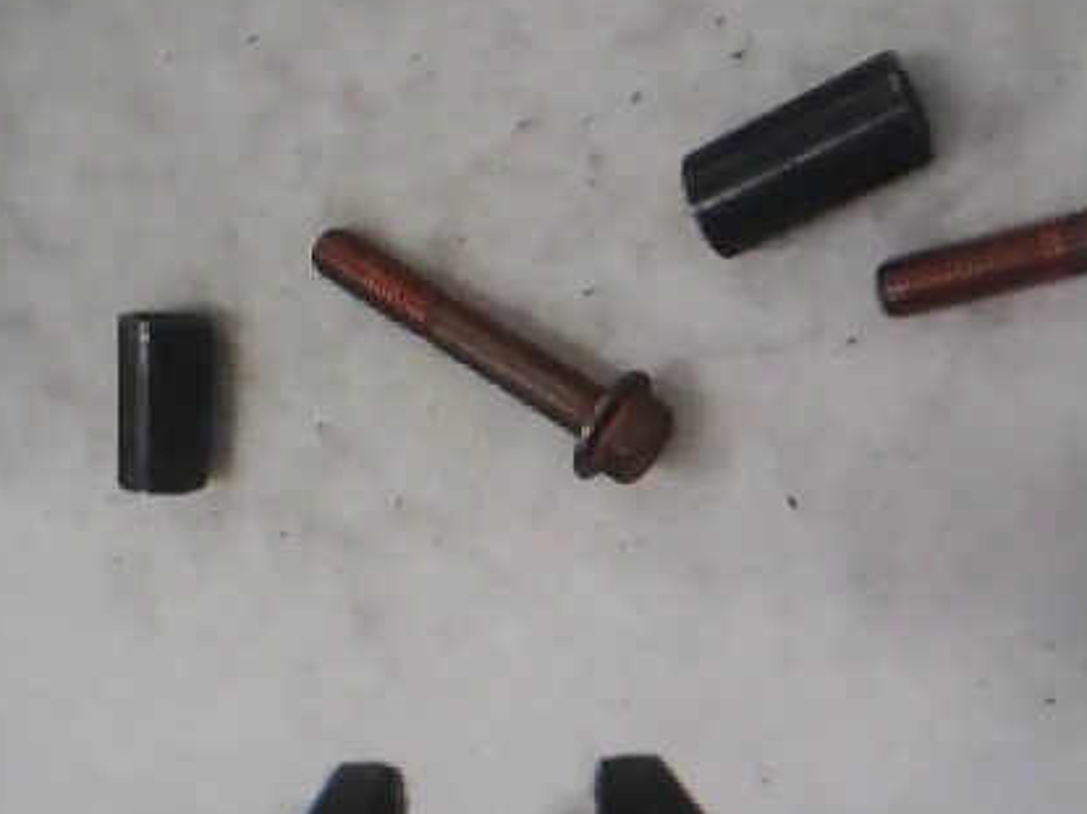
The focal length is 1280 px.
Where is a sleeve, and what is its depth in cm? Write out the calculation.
Position in the image: (168, 396)
Edges: (171, 312), (171, 493)
Span in pixels = 493 - 312 = 181 px
Actual span ≈ 3.6 cm
Distance from the camera = focal length × actual span / span in pixels = 1280 × 3.6 / 181 = 25.5 cm
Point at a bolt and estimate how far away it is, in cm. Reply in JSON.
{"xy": [491, 357], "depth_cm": 22.4}
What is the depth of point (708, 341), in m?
0.22
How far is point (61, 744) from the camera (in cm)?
30.2
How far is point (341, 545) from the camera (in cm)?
25.8
